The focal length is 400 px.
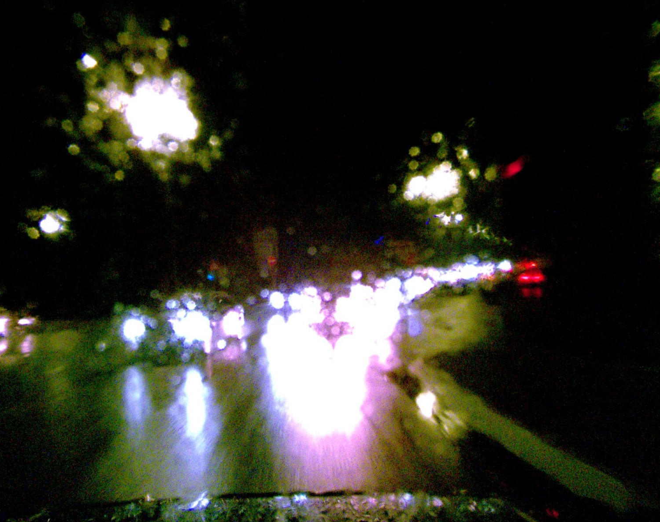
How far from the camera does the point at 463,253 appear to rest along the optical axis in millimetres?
37942

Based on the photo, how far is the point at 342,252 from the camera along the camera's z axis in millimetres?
71163

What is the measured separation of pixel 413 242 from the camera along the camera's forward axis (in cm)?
2818

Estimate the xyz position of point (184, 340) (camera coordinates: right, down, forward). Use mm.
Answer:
(-3327, 1813, 8724)

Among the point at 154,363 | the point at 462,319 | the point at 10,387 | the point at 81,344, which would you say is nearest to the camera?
the point at 10,387

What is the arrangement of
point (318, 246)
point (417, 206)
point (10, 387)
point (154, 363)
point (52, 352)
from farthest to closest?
point (318, 246)
point (417, 206)
point (52, 352)
point (154, 363)
point (10, 387)

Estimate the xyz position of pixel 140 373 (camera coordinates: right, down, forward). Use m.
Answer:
(-4.08, 2.41, 8.10)

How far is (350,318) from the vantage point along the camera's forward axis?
47.4 feet

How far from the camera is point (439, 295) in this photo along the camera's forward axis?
3089 centimetres

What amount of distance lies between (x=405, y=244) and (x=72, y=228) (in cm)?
4034

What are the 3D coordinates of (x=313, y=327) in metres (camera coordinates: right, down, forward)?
(-0.64, 2.47, 14.72)

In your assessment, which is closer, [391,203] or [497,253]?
[497,253]

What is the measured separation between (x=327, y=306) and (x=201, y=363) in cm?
633

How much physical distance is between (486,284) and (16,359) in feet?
39.8

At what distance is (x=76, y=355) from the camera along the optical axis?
10430mm

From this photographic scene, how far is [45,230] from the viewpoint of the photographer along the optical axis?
3624cm

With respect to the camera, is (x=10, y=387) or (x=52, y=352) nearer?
(x=10, y=387)

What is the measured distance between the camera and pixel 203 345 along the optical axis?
9190 mm

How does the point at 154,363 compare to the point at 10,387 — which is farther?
the point at 154,363

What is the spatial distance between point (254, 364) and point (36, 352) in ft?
26.3

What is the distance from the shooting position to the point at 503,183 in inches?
275

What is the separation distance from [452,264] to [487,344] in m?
29.4

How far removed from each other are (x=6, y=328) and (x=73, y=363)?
38.1 ft
